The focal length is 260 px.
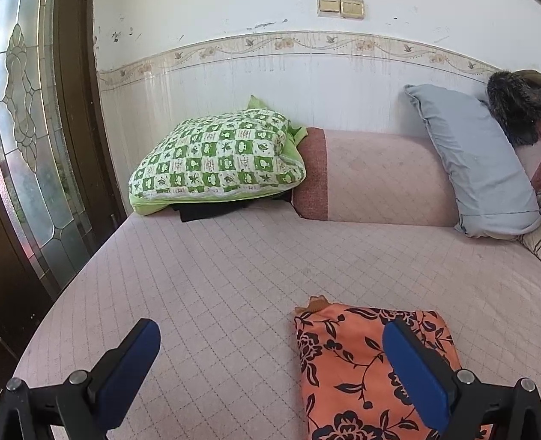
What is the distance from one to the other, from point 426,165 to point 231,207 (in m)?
0.621

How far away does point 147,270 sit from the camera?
55.3 cm

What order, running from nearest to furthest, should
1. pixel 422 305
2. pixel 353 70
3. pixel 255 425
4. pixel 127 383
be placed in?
pixel 127 383 < pixel 255 425 < pixel 422 305 < pixel 353 70

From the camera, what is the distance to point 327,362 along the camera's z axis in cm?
29.1

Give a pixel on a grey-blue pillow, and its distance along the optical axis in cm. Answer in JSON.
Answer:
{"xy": [480, 161], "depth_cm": 58.1}

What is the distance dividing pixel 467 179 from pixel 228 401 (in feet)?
2.531

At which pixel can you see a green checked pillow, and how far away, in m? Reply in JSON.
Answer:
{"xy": [219, 161], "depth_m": 0.642}

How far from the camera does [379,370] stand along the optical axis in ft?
0.897

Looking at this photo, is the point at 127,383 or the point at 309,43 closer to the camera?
the point at 127,383

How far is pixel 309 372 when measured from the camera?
28.6cm

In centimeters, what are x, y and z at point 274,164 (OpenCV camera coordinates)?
(1.0, -13.3, 61.5)

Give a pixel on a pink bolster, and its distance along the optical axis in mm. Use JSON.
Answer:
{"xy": [378, 178], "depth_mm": 723}

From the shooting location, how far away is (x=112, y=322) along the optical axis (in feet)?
1.349

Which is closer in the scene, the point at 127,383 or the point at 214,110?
the point at 127,383

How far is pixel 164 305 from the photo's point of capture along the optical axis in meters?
0.460

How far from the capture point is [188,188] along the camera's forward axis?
670 mm

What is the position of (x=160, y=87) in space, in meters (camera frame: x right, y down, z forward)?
(-0.473, -0.587, 0.969)

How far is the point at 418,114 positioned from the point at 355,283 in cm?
77.2

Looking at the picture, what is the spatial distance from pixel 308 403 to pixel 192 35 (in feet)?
3.944

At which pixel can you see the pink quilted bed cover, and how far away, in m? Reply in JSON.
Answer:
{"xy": [206, 285], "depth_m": 0.511}

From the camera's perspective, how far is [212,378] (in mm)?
323
